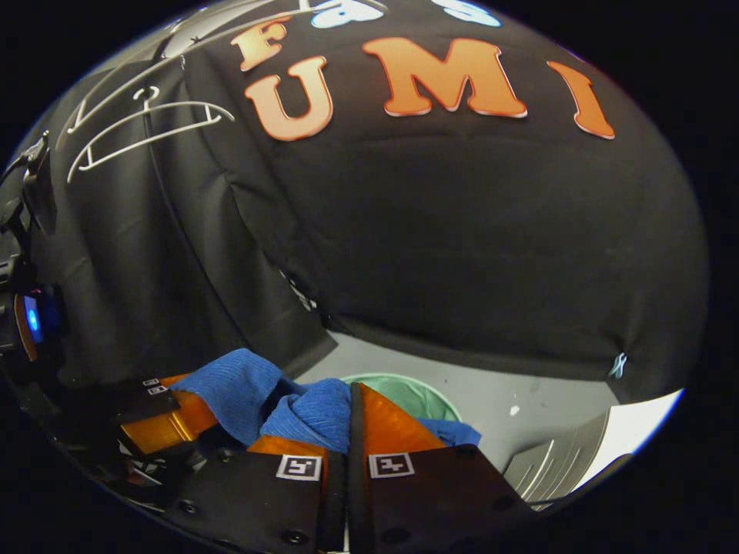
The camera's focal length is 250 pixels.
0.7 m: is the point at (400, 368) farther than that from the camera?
Yep.

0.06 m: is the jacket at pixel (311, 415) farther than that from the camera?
Yep.

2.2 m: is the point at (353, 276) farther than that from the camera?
Nope.

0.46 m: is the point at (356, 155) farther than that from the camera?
Yep.

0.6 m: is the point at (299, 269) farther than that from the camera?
Yep.

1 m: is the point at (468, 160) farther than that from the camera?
Nope.

